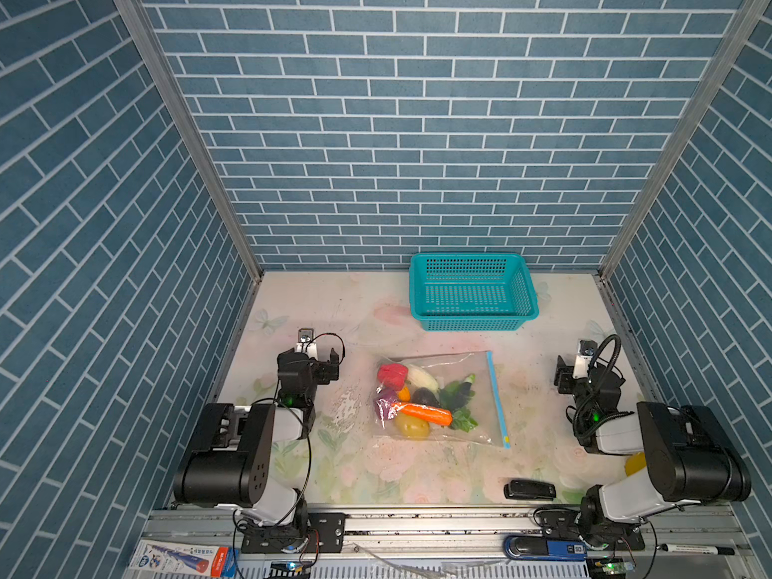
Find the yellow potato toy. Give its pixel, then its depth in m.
(413, 429), 0.853 m
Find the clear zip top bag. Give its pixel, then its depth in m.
(418, 397), 0.891 m
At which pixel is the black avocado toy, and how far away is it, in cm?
(422, 395), 89.5 cm
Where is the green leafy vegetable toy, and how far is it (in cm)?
(461, 420), 85.4 cm
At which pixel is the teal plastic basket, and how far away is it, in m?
(449, 291), 1.185 m
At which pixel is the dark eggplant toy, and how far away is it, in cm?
(458, 398), 94.1 cm
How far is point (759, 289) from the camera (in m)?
0.709
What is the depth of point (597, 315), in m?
1.130
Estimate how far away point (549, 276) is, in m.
1.243
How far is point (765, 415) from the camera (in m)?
0.703
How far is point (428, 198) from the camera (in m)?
1.049
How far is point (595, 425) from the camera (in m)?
0.677
